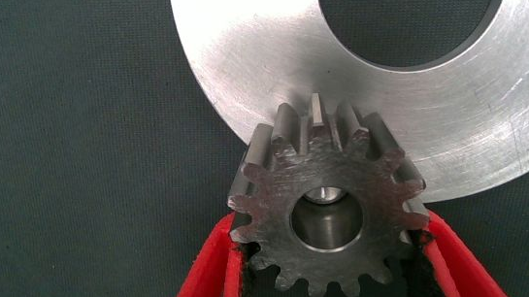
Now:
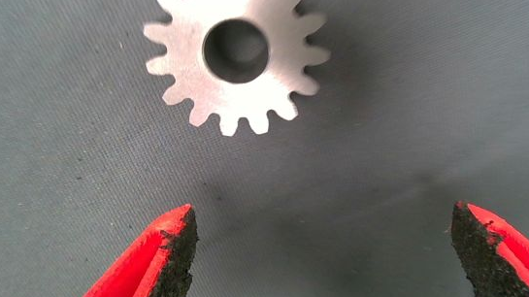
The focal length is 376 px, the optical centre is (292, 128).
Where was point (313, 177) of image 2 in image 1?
out of view
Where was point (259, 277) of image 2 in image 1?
out of view
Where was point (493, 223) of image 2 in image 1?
on the gripper
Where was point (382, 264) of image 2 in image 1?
out of view
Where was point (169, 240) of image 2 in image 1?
on the gripper
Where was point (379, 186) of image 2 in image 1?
out of view
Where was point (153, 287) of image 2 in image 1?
on the gripper
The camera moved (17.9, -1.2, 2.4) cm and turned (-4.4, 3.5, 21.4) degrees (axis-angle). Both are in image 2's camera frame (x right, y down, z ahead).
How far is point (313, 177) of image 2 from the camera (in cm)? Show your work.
Same point in image 1: out of view, so can't triangulate
Depth by eye ≈ 12.3 cm
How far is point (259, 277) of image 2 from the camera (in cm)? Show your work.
Same point in image 1: out of view, so can't triangulate
Depth by eye ≈ 13.8 cm
